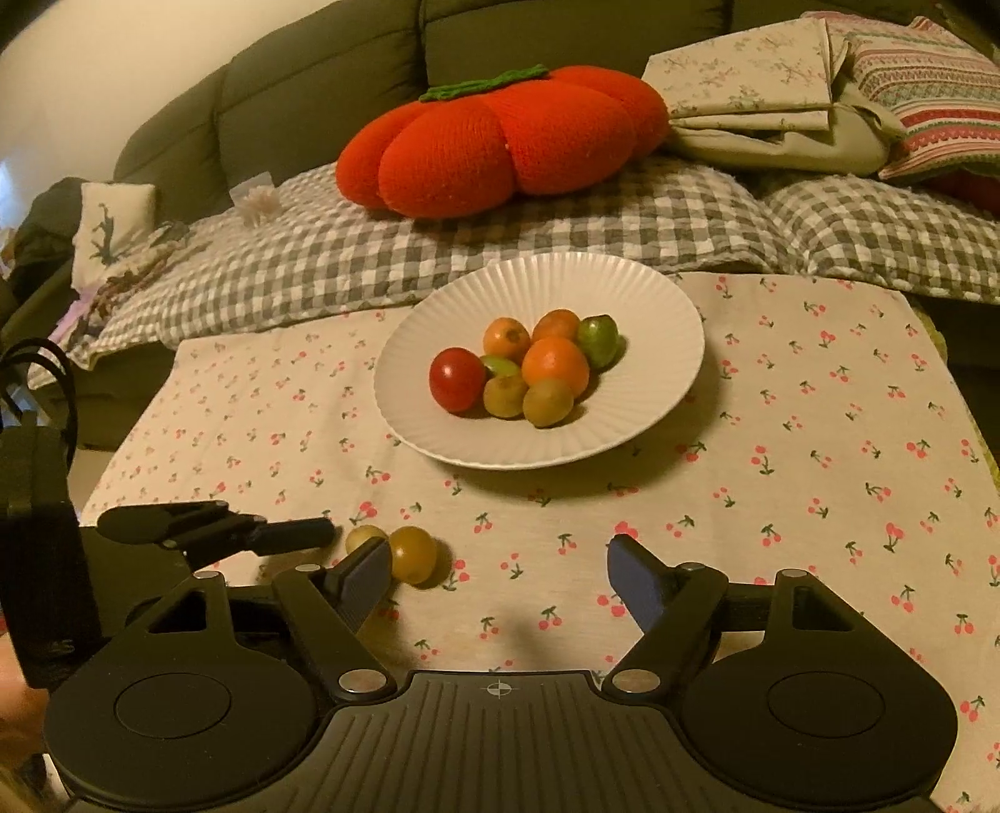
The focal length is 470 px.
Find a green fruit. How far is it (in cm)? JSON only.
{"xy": [550, 399], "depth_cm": 25.4}
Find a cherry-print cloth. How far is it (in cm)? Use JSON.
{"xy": [820, 444], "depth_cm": 22.8}
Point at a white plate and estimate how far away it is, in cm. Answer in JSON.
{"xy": [657, 320], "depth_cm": 28.9}
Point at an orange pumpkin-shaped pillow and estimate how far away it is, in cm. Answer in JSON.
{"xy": [536, 131], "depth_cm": 33.1}
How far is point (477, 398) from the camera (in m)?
0.28
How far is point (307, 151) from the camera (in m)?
0.82
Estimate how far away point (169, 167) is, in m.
0.87
